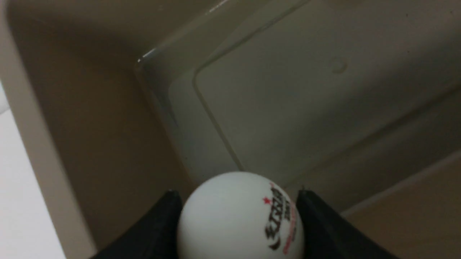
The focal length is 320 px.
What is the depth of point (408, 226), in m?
0.153
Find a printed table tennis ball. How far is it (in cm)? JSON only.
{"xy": [240, 224], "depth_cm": 8.5}
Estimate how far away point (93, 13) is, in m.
0.185
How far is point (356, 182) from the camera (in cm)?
19.1
